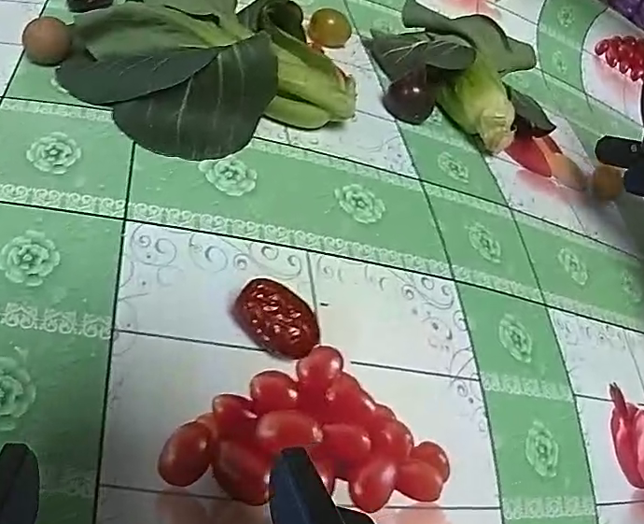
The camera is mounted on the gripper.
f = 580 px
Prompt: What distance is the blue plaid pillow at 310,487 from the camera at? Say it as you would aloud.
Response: No blue plaid pillow in this image

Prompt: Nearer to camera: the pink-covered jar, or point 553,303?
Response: No pink-covered jar in view

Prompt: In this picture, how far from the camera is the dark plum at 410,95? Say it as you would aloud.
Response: Three hundred three millimetres

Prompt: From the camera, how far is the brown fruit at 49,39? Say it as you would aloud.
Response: Two hundred twenty-two millimetres

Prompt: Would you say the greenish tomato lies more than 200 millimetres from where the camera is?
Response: Yes

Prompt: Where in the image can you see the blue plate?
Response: Blue plate not visible

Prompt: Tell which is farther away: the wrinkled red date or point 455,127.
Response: Point 455,127

